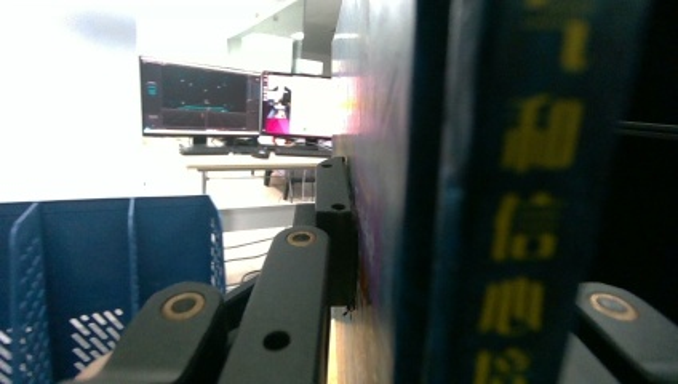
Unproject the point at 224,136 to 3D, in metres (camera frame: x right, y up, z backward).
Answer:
(-0.617, 0.299, -1.871)

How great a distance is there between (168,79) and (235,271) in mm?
1104

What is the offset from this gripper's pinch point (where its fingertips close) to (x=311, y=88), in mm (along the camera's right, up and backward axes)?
(-168, 598, -1914)

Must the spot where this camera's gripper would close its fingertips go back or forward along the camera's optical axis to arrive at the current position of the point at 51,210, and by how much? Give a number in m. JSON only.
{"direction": "forward", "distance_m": 0.244}

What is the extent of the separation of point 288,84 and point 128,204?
1.734 m

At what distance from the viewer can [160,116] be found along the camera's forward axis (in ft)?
5.381

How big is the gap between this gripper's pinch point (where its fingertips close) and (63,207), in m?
0.383

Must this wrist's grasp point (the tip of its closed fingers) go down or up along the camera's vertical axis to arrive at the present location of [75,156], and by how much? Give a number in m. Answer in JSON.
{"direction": "up", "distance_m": 0.141}

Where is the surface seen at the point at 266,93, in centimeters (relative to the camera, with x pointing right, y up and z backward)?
(-41.7, 56.5, -198.5)

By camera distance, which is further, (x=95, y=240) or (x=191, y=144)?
(x=191, y=144)

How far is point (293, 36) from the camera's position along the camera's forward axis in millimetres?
4201

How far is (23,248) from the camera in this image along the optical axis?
11.91 inches

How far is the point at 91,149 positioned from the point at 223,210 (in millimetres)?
694

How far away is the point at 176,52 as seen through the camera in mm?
3426

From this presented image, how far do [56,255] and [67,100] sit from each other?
131.5cm

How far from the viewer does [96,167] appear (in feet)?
4.715

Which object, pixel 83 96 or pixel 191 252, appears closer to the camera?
pixel 191 252

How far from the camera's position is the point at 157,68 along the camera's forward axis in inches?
62.94

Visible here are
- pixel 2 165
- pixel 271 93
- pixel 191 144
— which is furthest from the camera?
pixel 271 93

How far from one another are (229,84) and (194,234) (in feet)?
5.258

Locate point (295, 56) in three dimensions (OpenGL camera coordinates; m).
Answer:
(-0.546, 1.681, -4.300)

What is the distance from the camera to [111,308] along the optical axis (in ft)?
1.295

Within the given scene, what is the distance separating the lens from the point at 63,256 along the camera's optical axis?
0.364m

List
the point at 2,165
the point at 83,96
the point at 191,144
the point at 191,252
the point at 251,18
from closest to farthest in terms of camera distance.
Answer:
the point at 191,252 < the point at 2,165 < the point at 83,96 < the point at 191,144 < the point at 251,18

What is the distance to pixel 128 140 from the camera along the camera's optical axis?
1511 mm

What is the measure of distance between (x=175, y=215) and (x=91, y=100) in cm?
134.6
